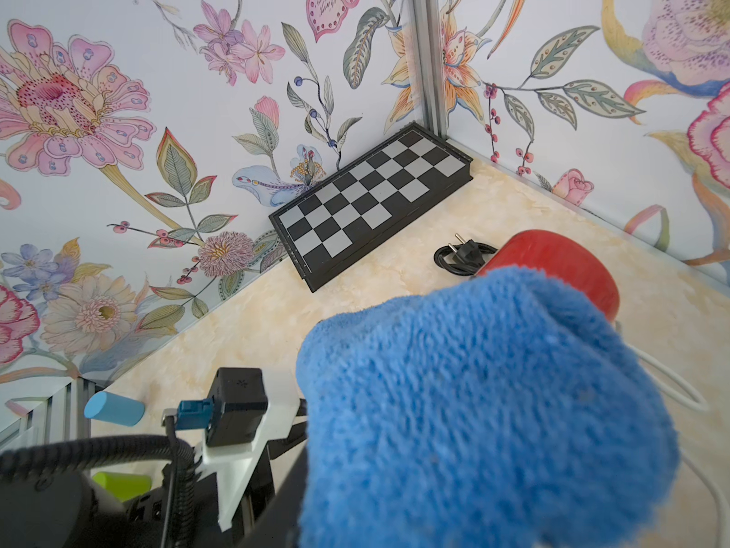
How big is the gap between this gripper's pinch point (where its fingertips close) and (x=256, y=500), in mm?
162

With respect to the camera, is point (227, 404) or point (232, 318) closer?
point (227, 404)

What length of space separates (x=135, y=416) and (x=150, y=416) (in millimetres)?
17

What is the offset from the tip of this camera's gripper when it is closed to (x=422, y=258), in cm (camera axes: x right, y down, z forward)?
(8.0, -7.0, 35.2)

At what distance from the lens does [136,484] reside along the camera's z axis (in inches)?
14.73

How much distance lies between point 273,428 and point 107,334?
0.468 m

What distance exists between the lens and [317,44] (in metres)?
0.421

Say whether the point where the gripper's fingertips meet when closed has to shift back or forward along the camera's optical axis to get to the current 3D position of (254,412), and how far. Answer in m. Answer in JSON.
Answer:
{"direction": "forward", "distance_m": 0.073}

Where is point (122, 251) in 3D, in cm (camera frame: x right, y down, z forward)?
(-33.6, -3.0, 44.4)

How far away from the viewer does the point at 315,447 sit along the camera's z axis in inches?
2.60

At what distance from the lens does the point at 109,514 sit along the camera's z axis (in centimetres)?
16.9

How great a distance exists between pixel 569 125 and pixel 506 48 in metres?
0.129

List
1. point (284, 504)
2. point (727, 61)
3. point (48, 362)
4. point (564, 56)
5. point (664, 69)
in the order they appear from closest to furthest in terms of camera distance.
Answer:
point (284, 504) → point (727, 61) → point (664, 69) → point (564, 56) → point (48, 362)

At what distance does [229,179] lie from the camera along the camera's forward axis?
0.464 meters

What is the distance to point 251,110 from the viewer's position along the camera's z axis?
0.427m

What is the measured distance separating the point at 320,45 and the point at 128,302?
457 millimetres

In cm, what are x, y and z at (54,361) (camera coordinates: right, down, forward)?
(-45.3, 11.9, 47.7)

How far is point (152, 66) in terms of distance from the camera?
0.351 m

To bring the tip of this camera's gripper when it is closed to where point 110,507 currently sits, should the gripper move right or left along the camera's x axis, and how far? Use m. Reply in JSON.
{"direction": "left", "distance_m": 0.139}

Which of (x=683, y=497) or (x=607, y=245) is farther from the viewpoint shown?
(x=607, y=245)

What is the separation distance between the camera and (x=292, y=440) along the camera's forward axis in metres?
0.273

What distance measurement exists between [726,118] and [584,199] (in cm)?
17.3

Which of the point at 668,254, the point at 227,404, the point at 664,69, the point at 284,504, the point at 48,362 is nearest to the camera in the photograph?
the point at 284,504

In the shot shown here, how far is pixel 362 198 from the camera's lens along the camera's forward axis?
19.43 inches

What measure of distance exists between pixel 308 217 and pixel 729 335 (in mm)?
530

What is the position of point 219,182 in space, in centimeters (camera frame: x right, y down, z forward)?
(-21.3, -12.6, 46.0)

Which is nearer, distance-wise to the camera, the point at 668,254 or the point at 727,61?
the point at 727,61
